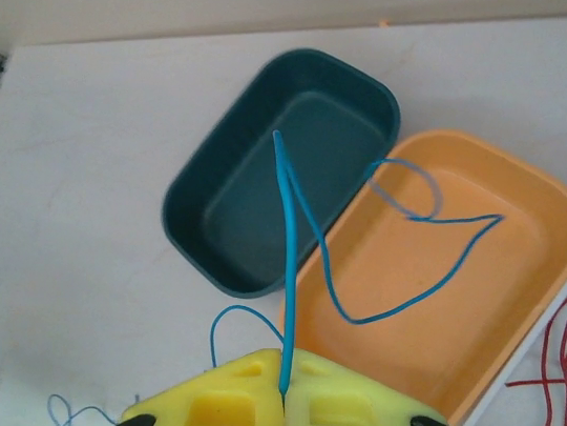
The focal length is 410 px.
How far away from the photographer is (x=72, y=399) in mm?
476

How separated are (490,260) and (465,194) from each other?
65 millimetres

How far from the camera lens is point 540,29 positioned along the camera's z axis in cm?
41.6

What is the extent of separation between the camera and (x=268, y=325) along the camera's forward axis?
1.392ft

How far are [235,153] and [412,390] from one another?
0.983 ft

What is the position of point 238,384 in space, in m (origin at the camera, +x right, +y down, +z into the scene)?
(-0.008, 0.031, 0.073)

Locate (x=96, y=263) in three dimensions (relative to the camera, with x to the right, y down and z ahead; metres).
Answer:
(-0.238, 0.064, 0.516)

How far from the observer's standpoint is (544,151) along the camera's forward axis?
385 millimetres

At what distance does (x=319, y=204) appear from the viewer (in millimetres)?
439

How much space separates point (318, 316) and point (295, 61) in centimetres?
26.0

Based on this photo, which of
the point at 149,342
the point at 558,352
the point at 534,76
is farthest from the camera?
the point at 149,342

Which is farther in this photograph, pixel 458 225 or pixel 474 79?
pixel 474 79

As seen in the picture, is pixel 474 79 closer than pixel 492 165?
No

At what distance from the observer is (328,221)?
0.365 m

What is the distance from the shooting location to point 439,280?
382mm

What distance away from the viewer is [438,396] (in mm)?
353

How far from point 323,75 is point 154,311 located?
323 mm

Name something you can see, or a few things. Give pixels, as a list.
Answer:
- blue cable [288,243]
